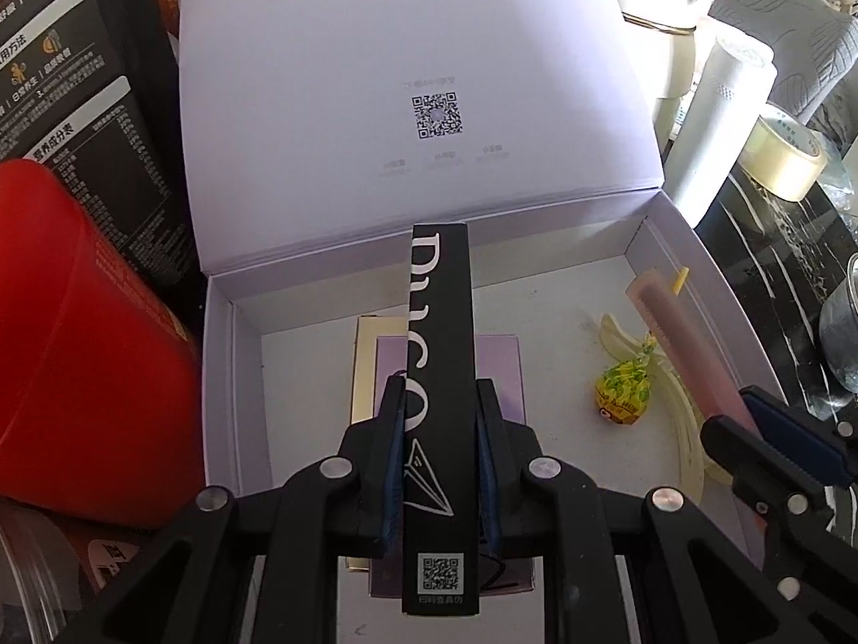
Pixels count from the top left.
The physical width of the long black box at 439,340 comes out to 0.019 meters.
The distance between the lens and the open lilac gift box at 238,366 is 0.162 meters.
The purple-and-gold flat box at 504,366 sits 0.136 meters from the camera.
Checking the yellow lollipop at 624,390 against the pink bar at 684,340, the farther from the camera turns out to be the yellow lollipop.
